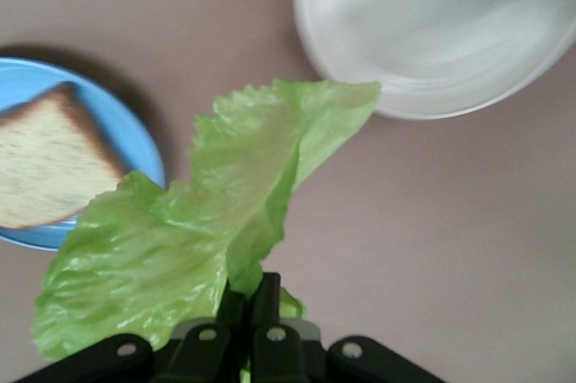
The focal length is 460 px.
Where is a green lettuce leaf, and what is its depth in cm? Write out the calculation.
Pixel: (149, 256)
Edge pixels: (40, 353), (372, 83)
Apparent size = √((372 - 40)² + (353 - 83)²) = 428 px
True size ≈ 14.6 cm
Distance = focal length · true size / apparent size = 460 · 14.6 / 428 = 15.7 cm
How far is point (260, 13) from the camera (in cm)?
33.4
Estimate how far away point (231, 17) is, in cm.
33.6
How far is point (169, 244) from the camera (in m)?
0.153
